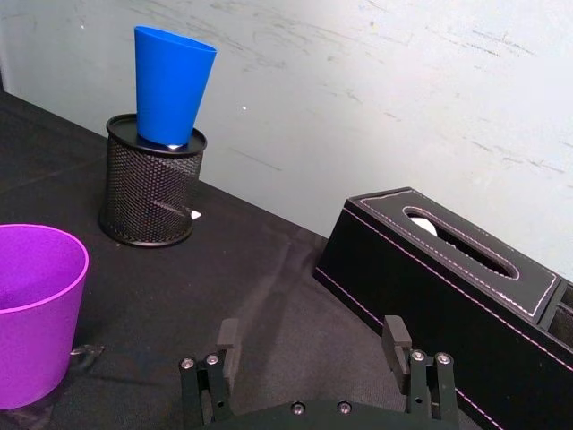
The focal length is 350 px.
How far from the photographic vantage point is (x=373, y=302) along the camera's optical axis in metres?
0.32

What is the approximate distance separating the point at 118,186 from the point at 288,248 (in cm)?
18.6

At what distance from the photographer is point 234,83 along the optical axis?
27.12 inches

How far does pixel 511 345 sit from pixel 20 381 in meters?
0.29

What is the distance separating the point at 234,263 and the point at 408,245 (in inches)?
6.41

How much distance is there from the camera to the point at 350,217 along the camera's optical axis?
0.32m

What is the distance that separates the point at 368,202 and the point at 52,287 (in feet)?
0.83

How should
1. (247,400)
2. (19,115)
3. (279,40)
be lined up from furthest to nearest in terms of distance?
(279,40), (19,115), (247,400)

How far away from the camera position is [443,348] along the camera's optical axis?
279mm

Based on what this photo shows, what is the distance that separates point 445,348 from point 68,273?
272mm

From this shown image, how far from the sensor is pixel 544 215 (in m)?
0.59

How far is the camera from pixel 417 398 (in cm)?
12.4

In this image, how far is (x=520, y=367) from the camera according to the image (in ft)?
0.79

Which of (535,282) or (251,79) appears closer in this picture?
(535,282)

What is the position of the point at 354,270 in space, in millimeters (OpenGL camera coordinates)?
(64, -52, -330)

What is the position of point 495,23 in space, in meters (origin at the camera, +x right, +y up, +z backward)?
(0.308, 0.282, -0.513)

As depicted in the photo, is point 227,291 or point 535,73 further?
point 535,73

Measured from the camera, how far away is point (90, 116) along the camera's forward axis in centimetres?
84.9

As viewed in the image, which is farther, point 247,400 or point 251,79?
point 251,79

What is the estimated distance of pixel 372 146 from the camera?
643mm

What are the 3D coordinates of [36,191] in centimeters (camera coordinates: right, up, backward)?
(-24.7, 2.4, -34.6)

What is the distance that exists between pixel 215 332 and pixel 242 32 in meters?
0.57

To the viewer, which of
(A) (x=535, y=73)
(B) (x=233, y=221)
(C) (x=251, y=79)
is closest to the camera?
(B) (x=233, y=221)
